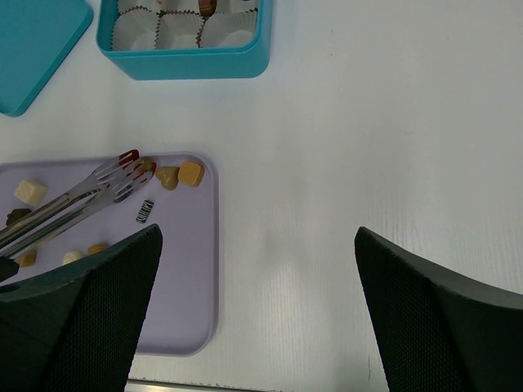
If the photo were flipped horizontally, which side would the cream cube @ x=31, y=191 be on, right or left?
Right

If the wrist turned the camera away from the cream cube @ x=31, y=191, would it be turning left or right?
Right

